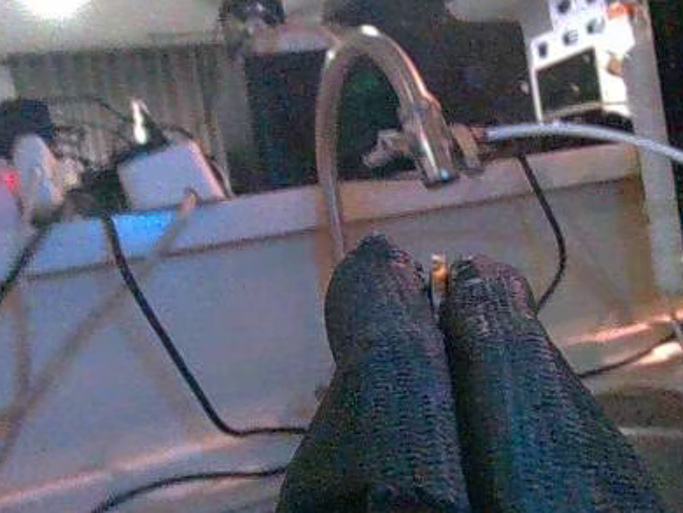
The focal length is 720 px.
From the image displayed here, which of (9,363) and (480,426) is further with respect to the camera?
(9,363)

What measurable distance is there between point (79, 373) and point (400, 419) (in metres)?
0.499

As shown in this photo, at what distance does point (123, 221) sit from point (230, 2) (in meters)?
0.389

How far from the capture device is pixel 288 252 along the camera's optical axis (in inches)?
22.66

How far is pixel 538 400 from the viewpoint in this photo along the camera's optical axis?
2.64 inches

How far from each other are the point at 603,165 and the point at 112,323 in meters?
0.475

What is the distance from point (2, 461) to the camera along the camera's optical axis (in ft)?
1.663

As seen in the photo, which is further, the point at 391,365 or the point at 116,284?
the point at 116,284

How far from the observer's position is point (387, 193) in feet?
1.966

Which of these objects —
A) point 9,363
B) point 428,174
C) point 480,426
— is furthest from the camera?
point 9,363

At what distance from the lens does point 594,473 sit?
6.0cm

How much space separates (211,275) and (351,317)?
478mm

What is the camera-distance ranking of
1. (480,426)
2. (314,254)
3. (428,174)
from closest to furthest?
1. (480,426)
2. (428,174)
3. (314,254)

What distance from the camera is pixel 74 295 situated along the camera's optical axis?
51.4cm

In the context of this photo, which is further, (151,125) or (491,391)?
(151,125)

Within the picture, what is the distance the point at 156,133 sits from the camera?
530 millimetres

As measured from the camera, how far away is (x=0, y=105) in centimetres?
55.0

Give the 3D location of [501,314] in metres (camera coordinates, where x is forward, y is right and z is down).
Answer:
(0.082, 0.019, 0.007)

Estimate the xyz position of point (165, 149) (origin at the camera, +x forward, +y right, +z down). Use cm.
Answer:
(52.1, -12.8, -7.8)

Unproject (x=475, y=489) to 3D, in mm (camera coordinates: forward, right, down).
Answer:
(63, 12, 21)

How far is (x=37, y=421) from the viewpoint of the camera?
0.512 m

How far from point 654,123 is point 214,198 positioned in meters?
0.378

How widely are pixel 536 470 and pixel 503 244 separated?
0.616m
